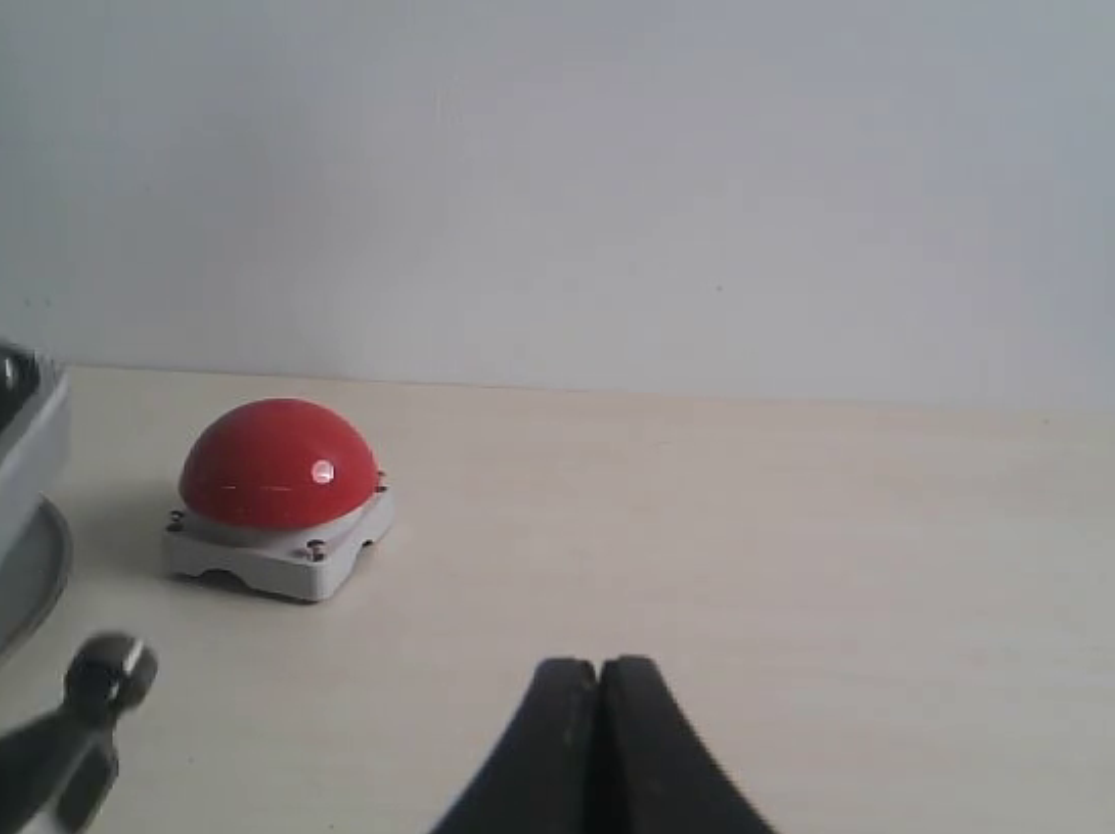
Would the red button at pixel (275, 465) go between two walls 2 inches apart? True or false? False.
